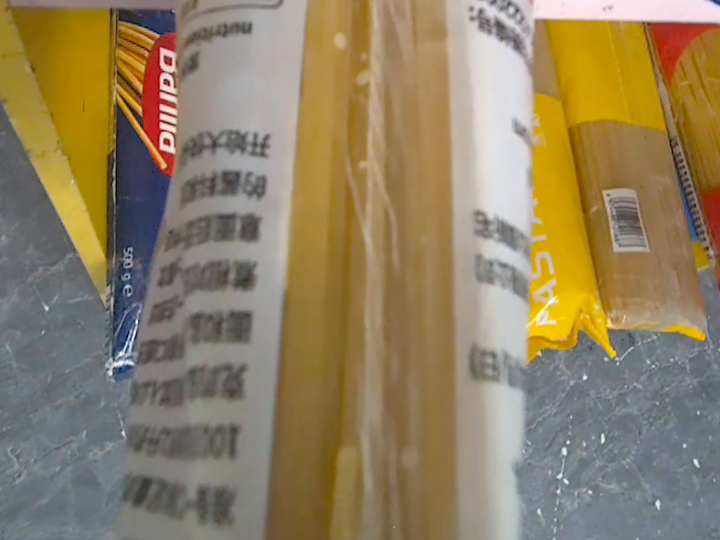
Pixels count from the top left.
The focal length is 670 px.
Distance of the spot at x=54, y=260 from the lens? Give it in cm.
The z-distance from the camera to the spot at x=54, y=260 is 50.5 cm.
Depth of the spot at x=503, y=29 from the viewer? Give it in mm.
Measured from the camera, the spot at x=503, y=29 is 79 mm away.
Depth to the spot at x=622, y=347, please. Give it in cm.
The distance from the camera to the spot at x=622, y=347 is 61.2 cm.
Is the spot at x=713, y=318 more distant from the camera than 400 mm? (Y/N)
Y
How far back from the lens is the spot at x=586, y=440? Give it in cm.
In this image, the depth of the spot at x=586, y=440 is roughly 58.5 cm.
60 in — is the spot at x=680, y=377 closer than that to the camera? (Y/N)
Y
